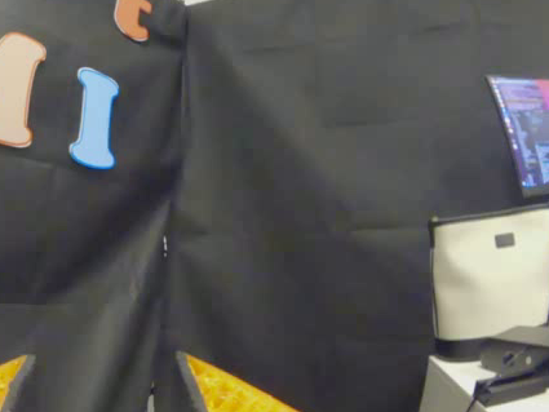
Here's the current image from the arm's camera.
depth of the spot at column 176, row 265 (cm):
121.7
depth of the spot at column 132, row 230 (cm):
105.4
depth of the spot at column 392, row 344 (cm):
105.1
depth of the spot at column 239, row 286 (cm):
117.3
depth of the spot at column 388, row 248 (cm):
111.9
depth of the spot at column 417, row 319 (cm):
105.2
